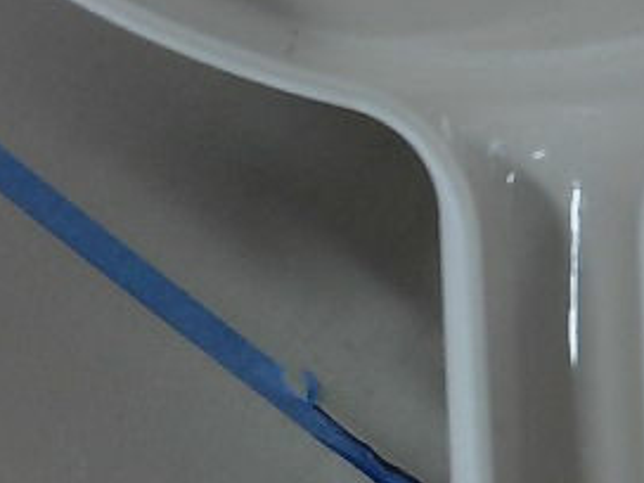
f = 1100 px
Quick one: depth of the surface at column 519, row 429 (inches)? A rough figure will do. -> 6 inches
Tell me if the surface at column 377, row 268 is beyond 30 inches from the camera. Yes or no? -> no
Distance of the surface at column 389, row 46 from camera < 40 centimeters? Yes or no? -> yes
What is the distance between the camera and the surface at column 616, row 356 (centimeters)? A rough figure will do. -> 14 centimeters
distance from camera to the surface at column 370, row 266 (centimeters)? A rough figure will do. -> 30 centimeters
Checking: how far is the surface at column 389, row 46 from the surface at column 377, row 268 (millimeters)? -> 110 millimeters
